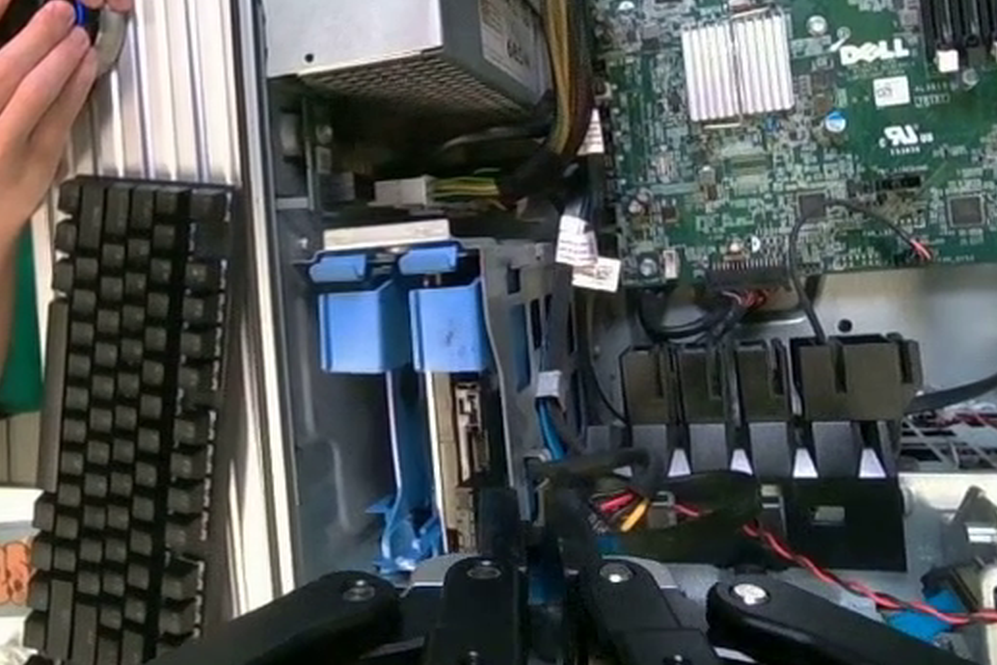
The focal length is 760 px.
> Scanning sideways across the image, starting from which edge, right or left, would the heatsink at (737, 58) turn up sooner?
right
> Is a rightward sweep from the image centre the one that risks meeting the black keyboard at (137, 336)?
no
